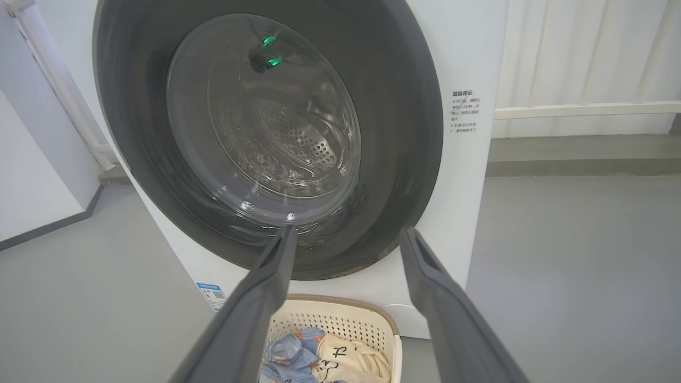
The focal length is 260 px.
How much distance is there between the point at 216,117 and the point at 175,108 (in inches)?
2.23

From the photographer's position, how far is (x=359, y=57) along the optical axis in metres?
0.262

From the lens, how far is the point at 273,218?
0.458 metres

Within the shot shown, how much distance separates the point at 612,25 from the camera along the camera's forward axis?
0.831 m

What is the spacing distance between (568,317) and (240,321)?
29.00 inches

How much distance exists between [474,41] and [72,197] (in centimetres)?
180.5

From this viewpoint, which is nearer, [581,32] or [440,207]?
[440,207]

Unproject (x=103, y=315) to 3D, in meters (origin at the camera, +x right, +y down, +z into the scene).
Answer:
(-0.690, 0.304, 0.753)

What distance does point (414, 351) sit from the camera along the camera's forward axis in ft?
1.757

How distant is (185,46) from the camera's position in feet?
1.070

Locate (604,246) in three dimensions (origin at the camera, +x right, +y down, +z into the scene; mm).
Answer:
(732, 94, 692)

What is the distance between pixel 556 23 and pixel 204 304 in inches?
58.29

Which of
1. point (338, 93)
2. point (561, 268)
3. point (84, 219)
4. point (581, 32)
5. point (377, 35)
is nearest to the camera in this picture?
point (377, 35)

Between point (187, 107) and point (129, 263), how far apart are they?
84.6 cm

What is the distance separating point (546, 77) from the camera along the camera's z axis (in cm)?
98.4

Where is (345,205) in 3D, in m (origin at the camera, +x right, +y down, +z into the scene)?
(0.009, -0.010, 0.395)

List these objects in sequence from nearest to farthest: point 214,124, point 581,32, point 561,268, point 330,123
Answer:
1. point 330,123
2. point 214,124
3. point 561,268
4. point 581,32

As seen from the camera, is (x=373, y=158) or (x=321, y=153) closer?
(x=373, y=158)

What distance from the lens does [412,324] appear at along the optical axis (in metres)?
0.516

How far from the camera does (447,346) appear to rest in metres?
0.064

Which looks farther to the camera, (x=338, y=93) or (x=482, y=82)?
(x=338, y=93)

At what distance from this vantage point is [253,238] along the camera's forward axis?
455mm

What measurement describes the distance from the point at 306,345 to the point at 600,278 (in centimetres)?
71.4
